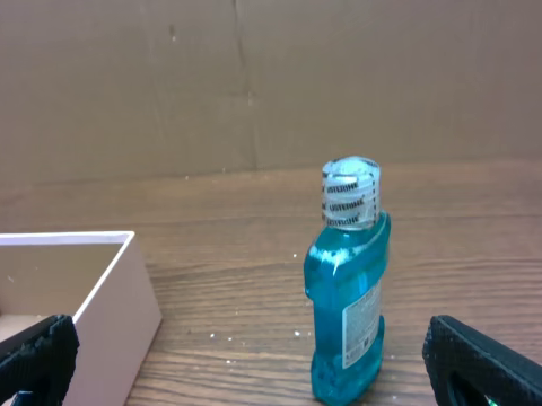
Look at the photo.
(1) Pixel x=167, y=200 — depth, in inches? No need to be exact.
Solution: 22 in
(2) If I drew a straight line from pixel x=15, y=374 to pixel x=230, y=367, how long would it be, in inches? No need to be exact.
Solution: 10 in
(3) Tell me how far into the scene pixel x=71, y=157 sits, measured from the camera. In inches, please. No need to be exact.
Solution: 26 in
(4) If I drew a straight line from pixel x=71, y=157 to pixel x=224, y=226, how long would it be, in inches? No need to be exact.
Solution: 14 in
(5) I'd like the distance from the camera to pixel x=388, y=24. In inches, please. No need to be exact.
Solution: 20 in
(6) Nearer to camera: pixel x=15, y=374, or pixel x=279, y=287?
Solution: pixel x=15, y=374
